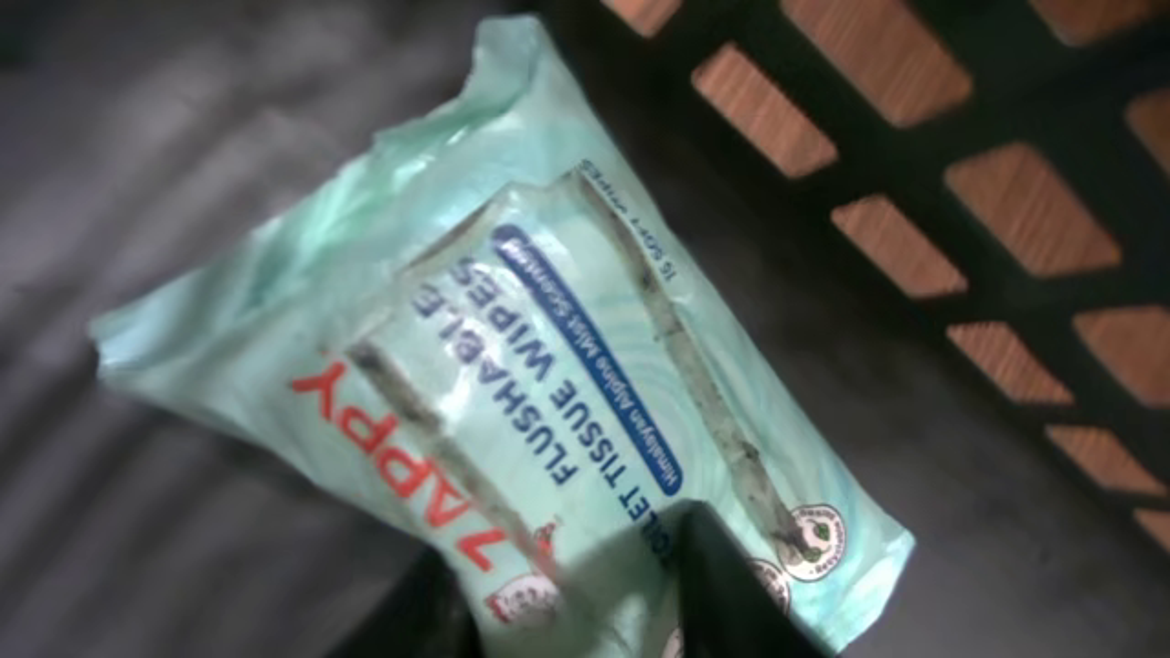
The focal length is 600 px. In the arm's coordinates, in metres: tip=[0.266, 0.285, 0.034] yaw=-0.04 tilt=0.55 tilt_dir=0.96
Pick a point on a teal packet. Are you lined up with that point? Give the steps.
Teal packet: at (465, 337)
Spot straight below the gripper: (580, 539)
Offset right in the picture ≈ -0.020 m
Offset up in the picture ≈ 0.033 m
Picture right, in the arm's axes = (cos(yaw), sin(yaw)) = (cos(-0.04), sin(-0.04)) = (0.999, -0.040)
Picture up, in the arm's axes = (-sin(yaw), cos(yaw)) = (0.040, 0.999)
Move = offset right × picture right + offset up × picture up = -0.020 × (0.999, -0.040) + 0.033 × (0.040, 0.999) = (-0.019, 0.034) m
New position = tip + move = (0.266, 0.285) + (-0.019, 0.034) = (0.247, 0.319) m
Length of the move = √((-0.019)² + 0.034²) = 0.039 m
Lined up (within 0.02 m)? 0.039 ≥ 0.02, so no
